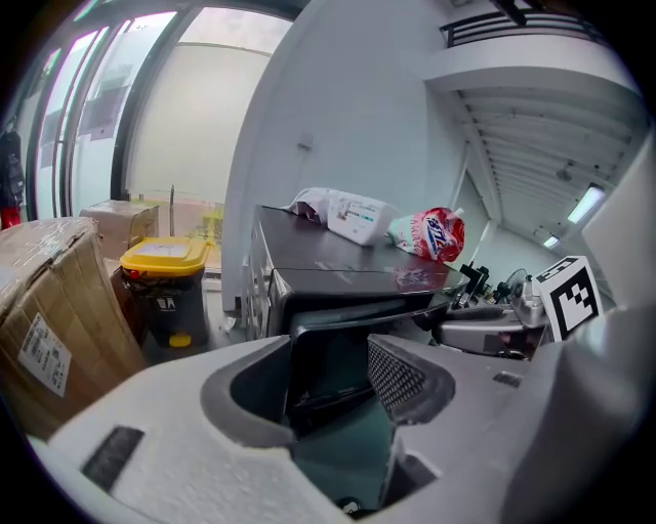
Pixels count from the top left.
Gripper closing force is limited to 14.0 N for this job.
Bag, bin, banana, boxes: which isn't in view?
Banana
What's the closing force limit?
14.0 N
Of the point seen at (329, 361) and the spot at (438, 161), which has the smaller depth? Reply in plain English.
The point seen at (329, 361), by the look of it.
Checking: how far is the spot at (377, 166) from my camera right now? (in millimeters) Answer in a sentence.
It's roughly 1040 mm from the lens.
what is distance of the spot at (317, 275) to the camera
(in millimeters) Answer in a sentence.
The depth is 137 mm.
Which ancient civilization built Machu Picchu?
The Inca civilization built Machu Picchu.
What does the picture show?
A fisheye view past a gripper shows a dark appliance with a red bag and a white container on top, beside cardboard boxes and a black bin with a yellow lid.
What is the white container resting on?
The dark appliance
